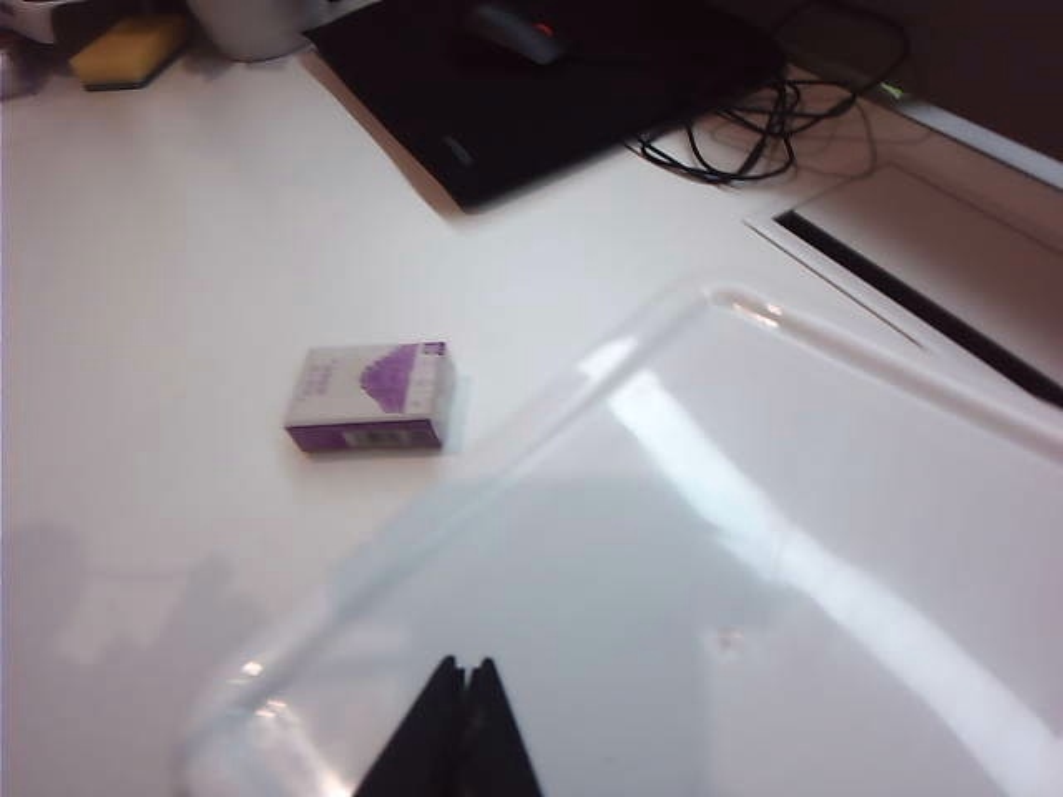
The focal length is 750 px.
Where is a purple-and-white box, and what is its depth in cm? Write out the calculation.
Pixel: (362, 397)
Opposite edges: (292, 399), (453, 394)
Size in the image = sqrt((453 - 292)^2 + (399 - 394)^2) = 161 px
Physical size: about 7.9 cm
Depth = focal length * physical size / size in the image = 750 * 7.9 / 161 = 36.8 cm
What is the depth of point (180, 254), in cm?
52.7
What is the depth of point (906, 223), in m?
0.444
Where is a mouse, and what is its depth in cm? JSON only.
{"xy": [529, 37], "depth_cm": 57.9}
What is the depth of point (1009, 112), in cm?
43.5
